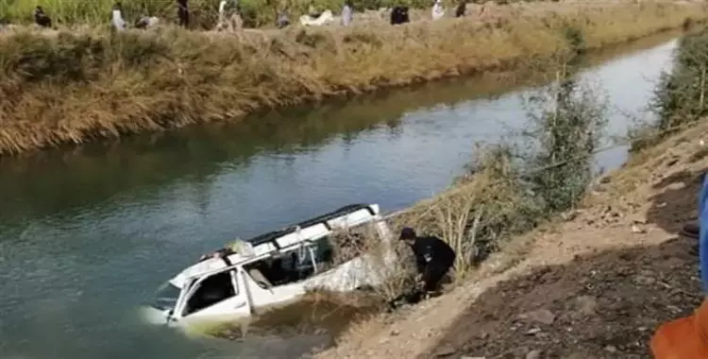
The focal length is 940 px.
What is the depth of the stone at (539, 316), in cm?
775.0
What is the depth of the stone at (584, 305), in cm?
772.7
